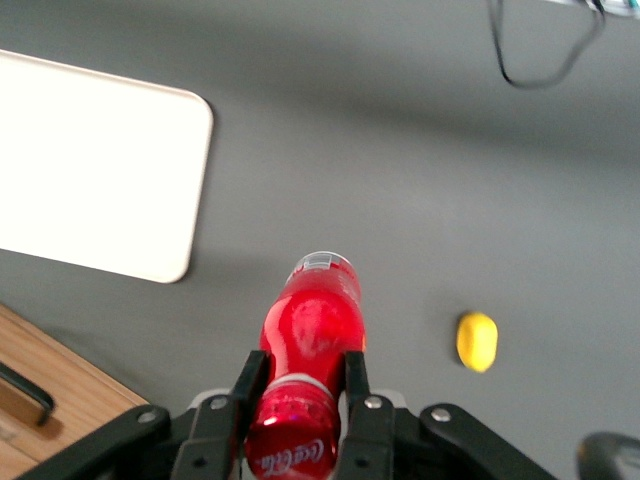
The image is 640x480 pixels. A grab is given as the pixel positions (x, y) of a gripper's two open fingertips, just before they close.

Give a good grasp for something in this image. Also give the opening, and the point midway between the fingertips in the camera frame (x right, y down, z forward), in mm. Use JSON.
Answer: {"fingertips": [[451, 357], [499, 323]], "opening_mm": 85, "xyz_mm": [221, 146, 562]}

